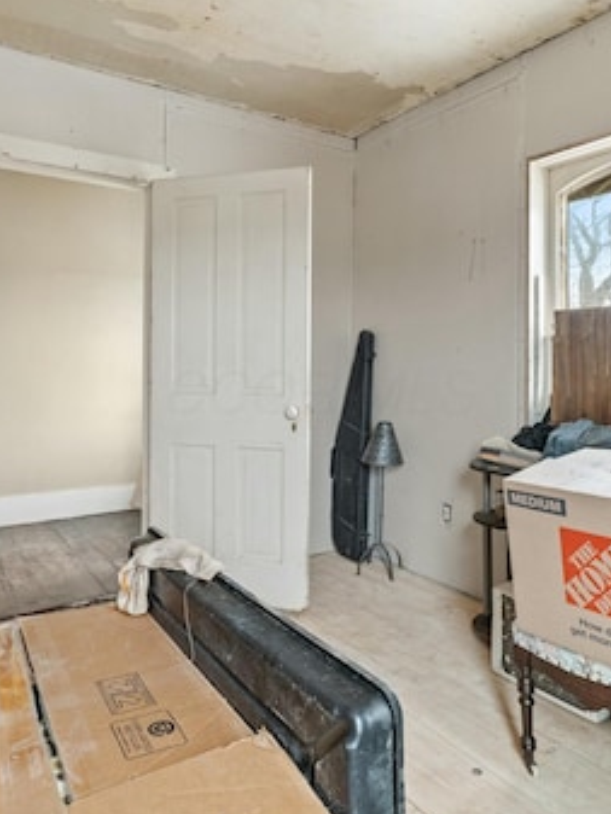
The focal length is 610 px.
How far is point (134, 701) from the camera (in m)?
0.89
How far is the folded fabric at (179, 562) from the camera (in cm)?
118.2
